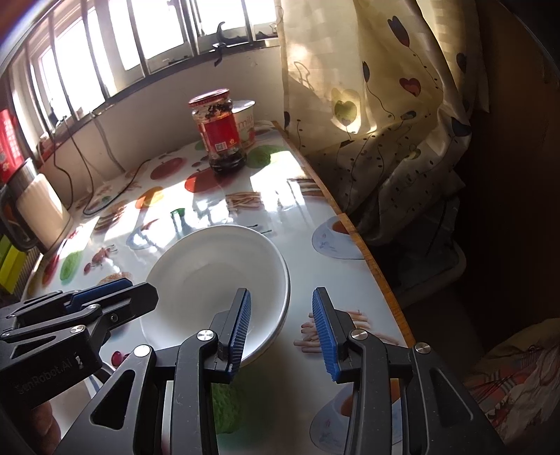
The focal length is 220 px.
Range to the spot at pixel column 179, row 190? [millimeters] Just the number.

331

Distance between the spot at pixel column 124, row 354 and the spot at pixel column 211, row 214 please
[millimeters] Just the number.

205

Judging by depth only, is the spot at pixel column 399, row 293 nearer to the viewer than the spot at pixel column 456, row 154?

no

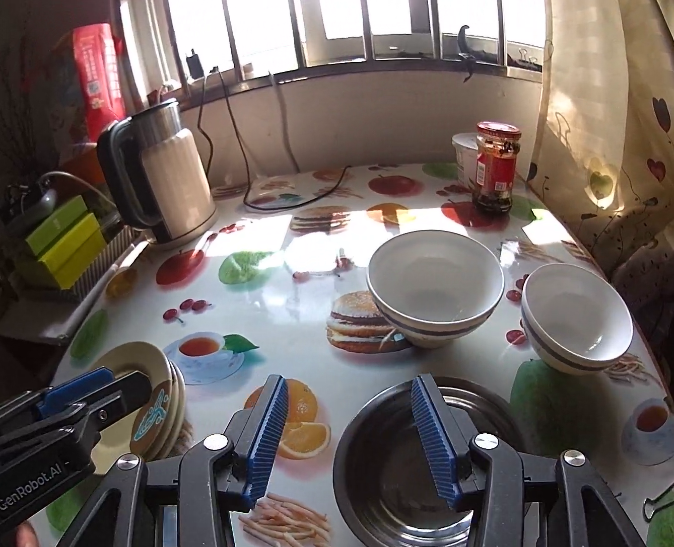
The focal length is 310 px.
Range to the spot at pixel column 429, row 389? [millimeters] Just the number.

101

Distance between the spot at pixel column 296, row 70 and the spot at pixel column 373, row 546 please
[millimeters] Just the number.

716

Judging by depth only, is the spot at pixel column 373, row 546 nearer to the viewer than the spot at pixel column 370, row 347?

yes

